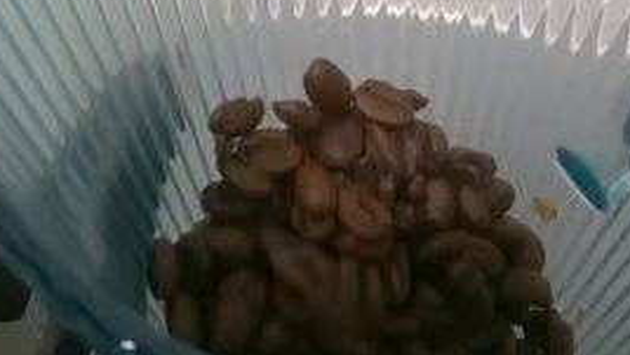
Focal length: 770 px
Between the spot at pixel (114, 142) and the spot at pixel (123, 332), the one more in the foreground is the spot at pixel (123, 332).
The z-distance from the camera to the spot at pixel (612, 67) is 13.5 cm.
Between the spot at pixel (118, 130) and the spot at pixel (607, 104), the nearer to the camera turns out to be the spot at pixel (118, 130).
